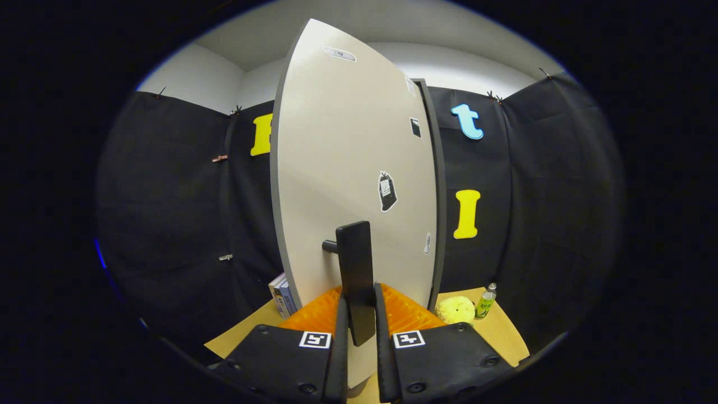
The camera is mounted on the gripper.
Does the small green bottle seen at (x=486, y=302) sit beyond the 100 centimetres mark from the camera?
(1) No
(2) Yes
Answer:
1
how far away is the surface at (x=489, y=319) from the camera in this shot
(1) 47.9 centimetres
(2) 81.7 centimetres
(3) 139.3 centimetres
Answer:
1
Between the surface at (x=489, y=319) and the small green bottle seen at (x=486, y=302), how far is it?
(1) 8.1 centimetres
(2) 13.0 centimetres
Answer:
2
How far is the surface at (x=262, y=267) from where the picture was taken?
(1) 54.3 centimetres
(2) 18.7 centimetres
(3) 31.9 centimetres
(4) 92.6 centimetres
Answer:
4
How far away does the surface at (x=221, y=151) sit from the point where this was shot?
(1) 191.9 centimetres
(2) 88.4 centimetres
(3) 416.3 centimetres
(4) 40.8 centimetres
Answer:
2
Say the depth of the surface at (x=251, y=149).
(1) 90.6 centimetres
(2) 131.5 centimetres
(3) 190.9 centimetres
Answer:
1
Camera-to-surface at (x=477, y=267) range?
(1) 91.7 centimetres
(2) 46.6 centimetres
(3) 12.0 centimetres
(4) 23.6 centimetres
Answer:
1
